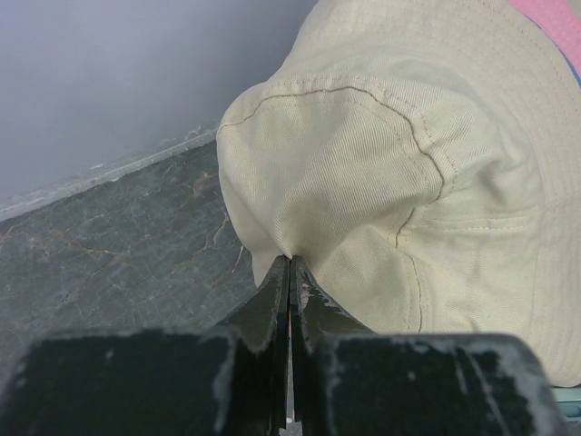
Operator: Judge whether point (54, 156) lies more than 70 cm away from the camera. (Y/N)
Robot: N
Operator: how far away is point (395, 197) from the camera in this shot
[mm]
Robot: 130
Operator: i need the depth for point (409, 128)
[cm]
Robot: 12.5
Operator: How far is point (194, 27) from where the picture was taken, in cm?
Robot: 32.6
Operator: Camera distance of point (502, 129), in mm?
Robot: 148
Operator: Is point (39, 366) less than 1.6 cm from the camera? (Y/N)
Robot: N
